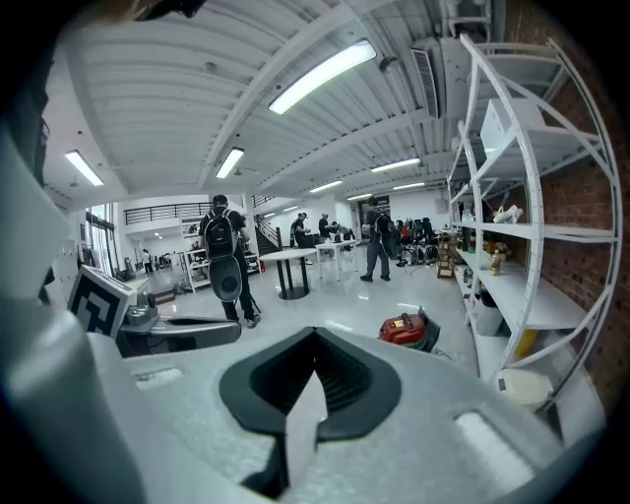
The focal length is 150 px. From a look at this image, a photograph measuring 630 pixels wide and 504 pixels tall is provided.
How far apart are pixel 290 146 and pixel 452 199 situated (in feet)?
11.121

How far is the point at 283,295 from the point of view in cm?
240.6

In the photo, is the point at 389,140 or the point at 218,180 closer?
the point at 389,140

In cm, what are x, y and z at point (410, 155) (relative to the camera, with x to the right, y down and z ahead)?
(248.7, -261.4, 312.9)

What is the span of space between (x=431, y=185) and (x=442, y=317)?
542.6 cm

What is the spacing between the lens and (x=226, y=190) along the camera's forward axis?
387.8cm

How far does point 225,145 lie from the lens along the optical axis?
2.086 meters

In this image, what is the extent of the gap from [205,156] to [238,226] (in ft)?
7.071

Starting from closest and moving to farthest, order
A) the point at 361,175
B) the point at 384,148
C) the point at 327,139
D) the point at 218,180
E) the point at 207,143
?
the point at 207,143 < the point at 327,139 < the point at 384,148 < the point at 218,180 < the point at 361,175

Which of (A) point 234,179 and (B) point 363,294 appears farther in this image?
(A) point 234,179

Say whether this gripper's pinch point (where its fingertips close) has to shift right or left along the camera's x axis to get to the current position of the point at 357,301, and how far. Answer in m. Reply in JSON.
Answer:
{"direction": "right", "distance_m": 0.597}

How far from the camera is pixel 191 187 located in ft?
10.211

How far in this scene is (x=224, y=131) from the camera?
1.610 meters

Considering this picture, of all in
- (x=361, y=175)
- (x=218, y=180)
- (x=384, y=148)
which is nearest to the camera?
(x=384, y=148)

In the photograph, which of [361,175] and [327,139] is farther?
[361,175]

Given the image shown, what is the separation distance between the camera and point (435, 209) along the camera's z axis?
4587mm

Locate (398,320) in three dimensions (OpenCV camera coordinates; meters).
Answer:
(0.542, 0.442, 0.875)

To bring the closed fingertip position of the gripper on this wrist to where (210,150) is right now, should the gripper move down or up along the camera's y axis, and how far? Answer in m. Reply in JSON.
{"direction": "up", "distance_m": 1.962}

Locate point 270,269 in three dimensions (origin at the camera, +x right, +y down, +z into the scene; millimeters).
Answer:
(-1512, 498, 4720)

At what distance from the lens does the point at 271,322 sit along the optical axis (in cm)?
174.2

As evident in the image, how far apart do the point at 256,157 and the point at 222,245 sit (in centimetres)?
244.6

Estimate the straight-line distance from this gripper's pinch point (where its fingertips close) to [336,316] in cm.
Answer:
180.7

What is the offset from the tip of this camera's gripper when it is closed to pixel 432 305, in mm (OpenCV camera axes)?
(1485, 607, 1462)

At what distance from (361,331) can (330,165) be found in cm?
401.3

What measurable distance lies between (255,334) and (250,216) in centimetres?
390.2

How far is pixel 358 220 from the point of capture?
5.332 m

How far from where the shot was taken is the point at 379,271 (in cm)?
327.9
